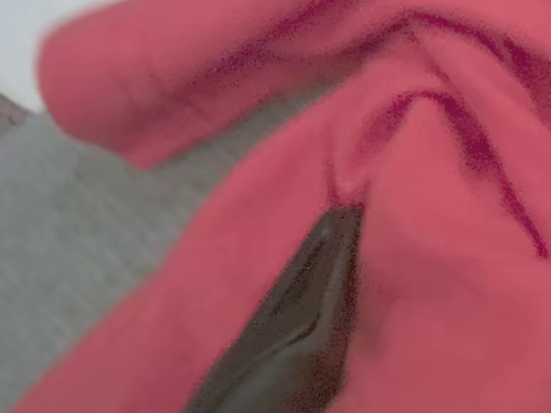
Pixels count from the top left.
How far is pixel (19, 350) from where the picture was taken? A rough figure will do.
Close to 14 centimetres.
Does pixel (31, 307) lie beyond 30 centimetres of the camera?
No
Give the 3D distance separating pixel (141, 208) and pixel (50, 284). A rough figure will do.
About 2 centimetres, straight-line.
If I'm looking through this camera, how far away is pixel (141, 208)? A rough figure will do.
I'd estimate 14 centimetres.
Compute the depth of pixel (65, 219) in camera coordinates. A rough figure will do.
The camera is 14 centimetres from pixel (65, 219).
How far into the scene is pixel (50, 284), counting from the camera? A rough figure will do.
Approximately 14 centimetres.
